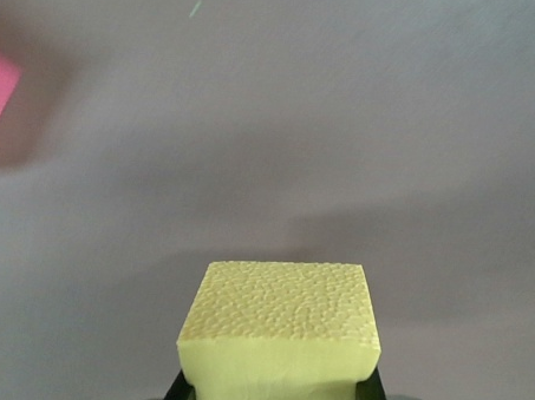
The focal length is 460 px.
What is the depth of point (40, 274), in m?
0.245
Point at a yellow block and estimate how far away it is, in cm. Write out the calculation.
Location: (278, 342)
Edge pixels: (186, 374), (369, 374)
Span in the image = 369 - 186 = 183 px
Physical span ≈ 5.2 cm
Depth = focal length * physical span / span in the image = 460 * 5.2 / 183 = 13.1 cm
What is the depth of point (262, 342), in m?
0.125
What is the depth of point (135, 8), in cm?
20.9
